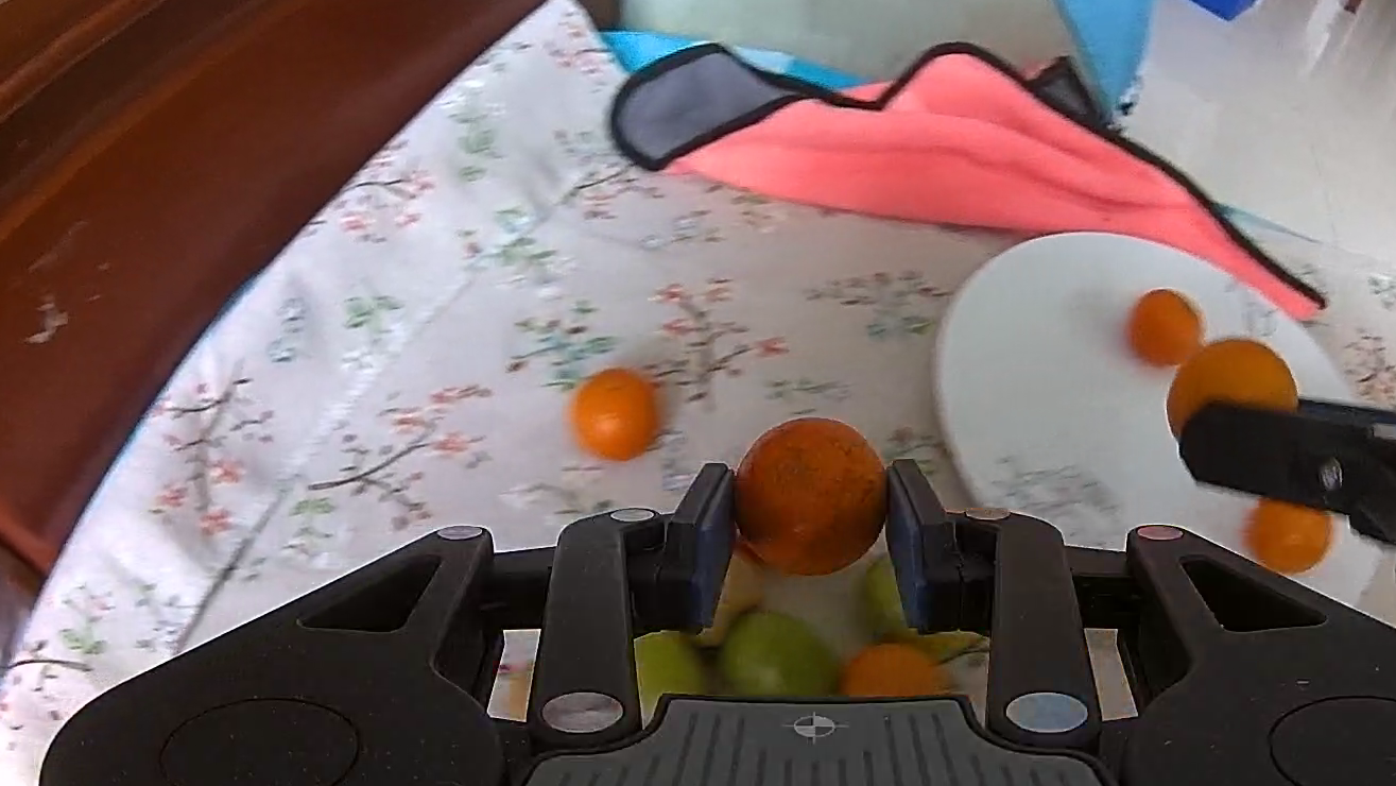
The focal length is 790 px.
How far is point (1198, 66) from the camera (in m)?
1.334
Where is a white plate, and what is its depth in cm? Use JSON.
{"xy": [1054, 421], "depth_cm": 28.1}
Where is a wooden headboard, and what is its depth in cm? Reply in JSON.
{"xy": [205, 47], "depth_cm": 18.4}
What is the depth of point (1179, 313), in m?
0.298
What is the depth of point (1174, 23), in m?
1.455
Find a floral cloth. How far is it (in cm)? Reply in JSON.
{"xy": [381, 392], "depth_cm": 25.0}
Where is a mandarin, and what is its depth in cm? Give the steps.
Pixel: (612, 411)
Opposite edges: (614, 369), (614, 460)
Size in pixels = 460 - 369 = 91 px
True size ≈ 2.9 cm
Depth = focal length × true size / size in pixels = 790 × 2.9 / 91 = 25.2 cm
